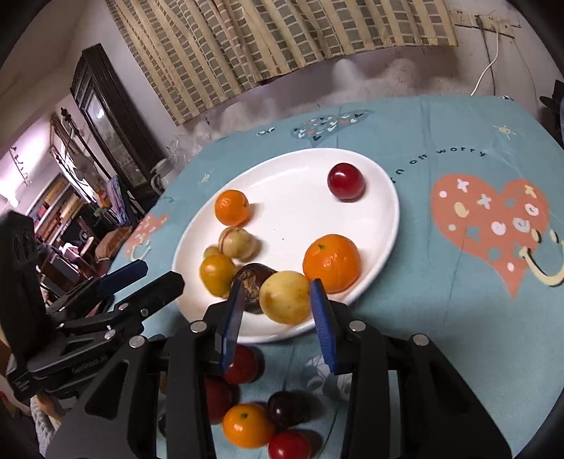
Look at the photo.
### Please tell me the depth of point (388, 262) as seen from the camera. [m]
0.162 meters

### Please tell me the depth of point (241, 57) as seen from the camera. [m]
0.624 meters

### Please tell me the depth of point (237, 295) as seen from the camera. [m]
0.103 meters

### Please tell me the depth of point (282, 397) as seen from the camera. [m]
0.109 meters

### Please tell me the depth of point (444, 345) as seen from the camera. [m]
0.097 meters

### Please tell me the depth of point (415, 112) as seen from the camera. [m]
0.284 meters

